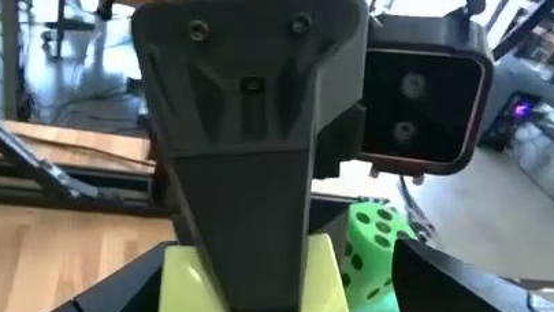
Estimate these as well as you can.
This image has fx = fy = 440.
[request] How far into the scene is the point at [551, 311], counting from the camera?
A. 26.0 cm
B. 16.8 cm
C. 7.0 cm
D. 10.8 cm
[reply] C
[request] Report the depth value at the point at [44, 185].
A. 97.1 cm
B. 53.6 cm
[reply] B
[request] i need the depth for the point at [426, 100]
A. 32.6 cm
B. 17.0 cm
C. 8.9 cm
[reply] B
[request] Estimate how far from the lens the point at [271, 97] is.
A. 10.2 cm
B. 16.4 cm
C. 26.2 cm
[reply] A
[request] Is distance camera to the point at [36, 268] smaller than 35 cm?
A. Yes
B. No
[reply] B
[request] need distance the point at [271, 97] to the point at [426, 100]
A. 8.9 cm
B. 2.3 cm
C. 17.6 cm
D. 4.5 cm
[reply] A
